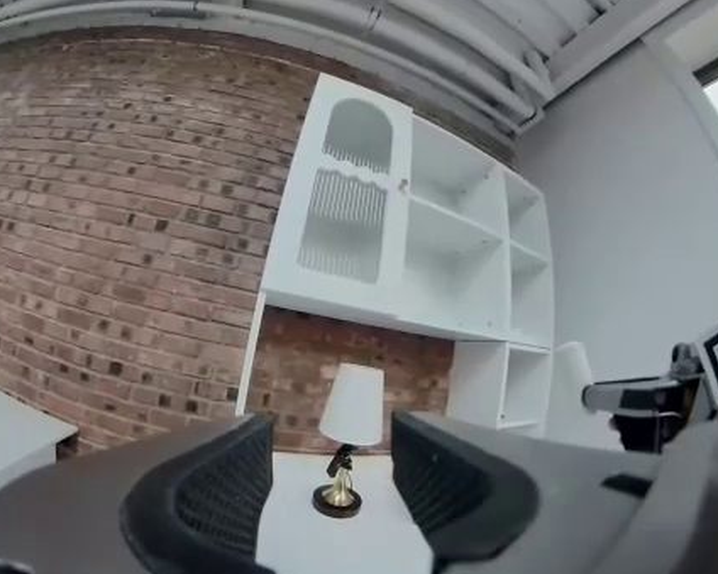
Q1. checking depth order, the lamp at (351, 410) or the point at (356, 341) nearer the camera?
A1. The lamp at (351, 410)

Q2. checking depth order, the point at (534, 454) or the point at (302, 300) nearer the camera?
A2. The point at (534, 454)

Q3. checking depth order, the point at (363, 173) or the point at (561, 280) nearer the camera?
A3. The point at (363, 173)

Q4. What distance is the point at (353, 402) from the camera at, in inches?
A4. About 22.0 in

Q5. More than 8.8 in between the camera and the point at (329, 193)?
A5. Yes

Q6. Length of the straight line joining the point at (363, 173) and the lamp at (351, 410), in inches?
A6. About 22.1 in

